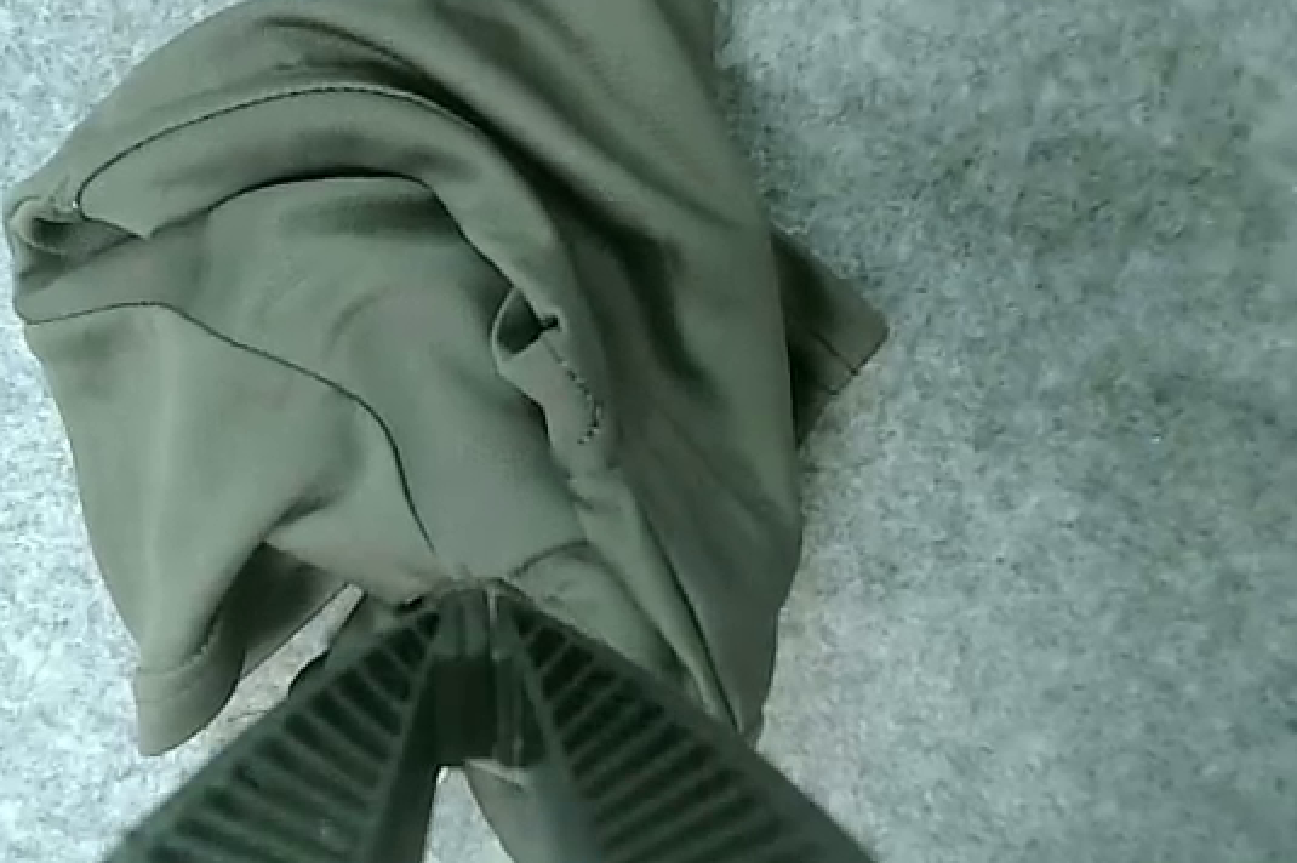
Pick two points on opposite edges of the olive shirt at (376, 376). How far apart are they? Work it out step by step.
Actual size ~ 16.9 cm
Edge pixels: (76, 462), (803, 255)
Apparent size = sqrt((803 - 76)**2 + (462 - 255)**2) = 756 px
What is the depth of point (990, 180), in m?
0.23
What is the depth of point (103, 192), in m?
0.21
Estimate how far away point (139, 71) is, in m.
0.22
